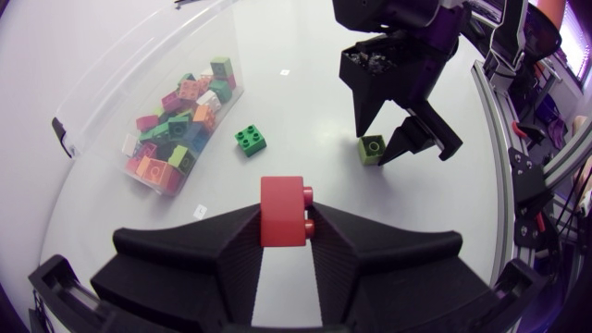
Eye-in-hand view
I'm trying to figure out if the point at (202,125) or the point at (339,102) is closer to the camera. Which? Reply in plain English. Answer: Looks like the point at (202,125).
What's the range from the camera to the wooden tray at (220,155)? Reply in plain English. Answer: I'd need a view that shows the wooden tray, and this one doesn't.
